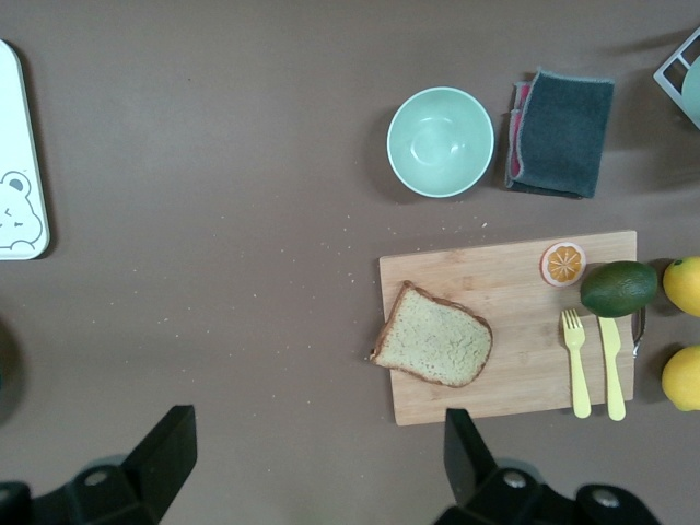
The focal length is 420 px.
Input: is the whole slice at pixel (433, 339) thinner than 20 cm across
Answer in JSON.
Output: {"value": true}
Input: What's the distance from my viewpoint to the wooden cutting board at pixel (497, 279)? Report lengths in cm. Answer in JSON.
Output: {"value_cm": 54.6}
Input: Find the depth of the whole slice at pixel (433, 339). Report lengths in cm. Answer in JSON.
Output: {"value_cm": 54.3}
